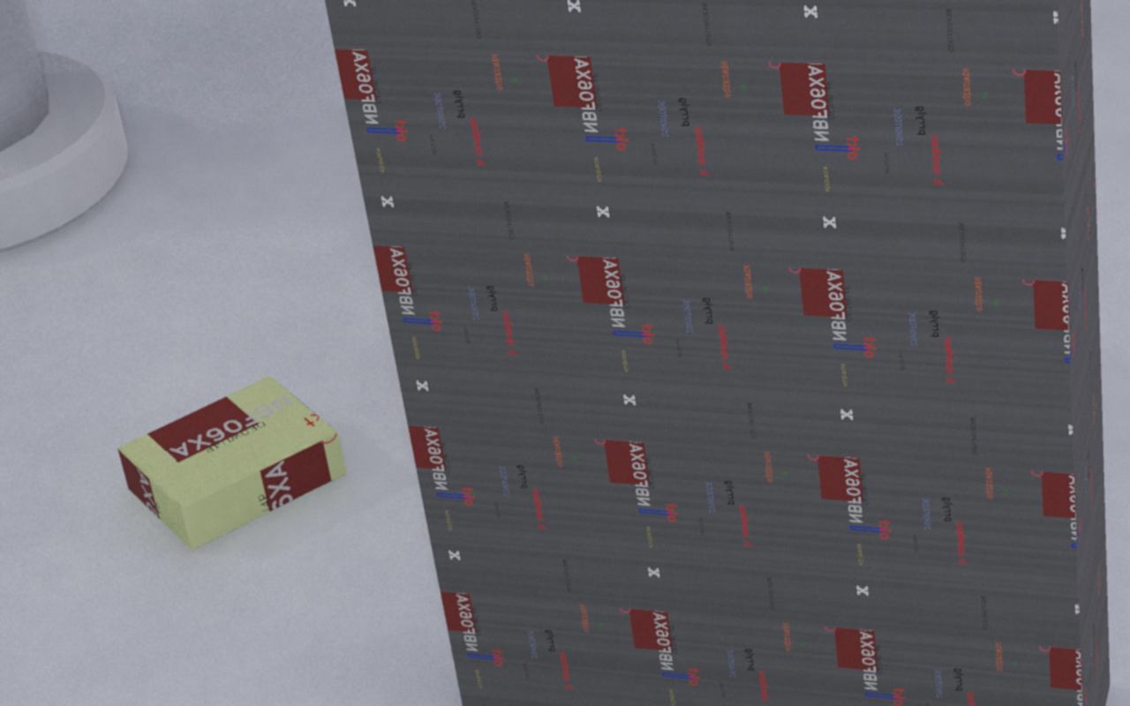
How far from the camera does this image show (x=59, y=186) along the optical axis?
129.5 cm

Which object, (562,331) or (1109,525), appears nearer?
(562,331)

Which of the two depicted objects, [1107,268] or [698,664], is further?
[1107,268]

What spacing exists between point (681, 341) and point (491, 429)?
3.00 inches

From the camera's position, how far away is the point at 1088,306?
855 millimetres

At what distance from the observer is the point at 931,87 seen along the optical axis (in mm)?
786

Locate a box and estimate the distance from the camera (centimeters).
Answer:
(231, 461), 110.1 centimeters

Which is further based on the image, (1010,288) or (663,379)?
(663,379)

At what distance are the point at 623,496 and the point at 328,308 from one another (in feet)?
1.144

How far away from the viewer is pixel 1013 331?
824mm

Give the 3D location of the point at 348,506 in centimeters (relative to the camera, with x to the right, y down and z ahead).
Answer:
(-8.3, 5.9, 110.4)

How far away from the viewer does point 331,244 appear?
4.156 ft

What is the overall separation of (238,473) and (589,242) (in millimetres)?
289

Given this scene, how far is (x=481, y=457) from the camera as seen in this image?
0.910m

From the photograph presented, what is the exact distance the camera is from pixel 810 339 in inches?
33.33

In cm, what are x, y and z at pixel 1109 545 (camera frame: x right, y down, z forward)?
(19.5, 6.9, 102.6)

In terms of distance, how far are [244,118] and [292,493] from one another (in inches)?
12.44

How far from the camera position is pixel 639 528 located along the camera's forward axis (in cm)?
90.8
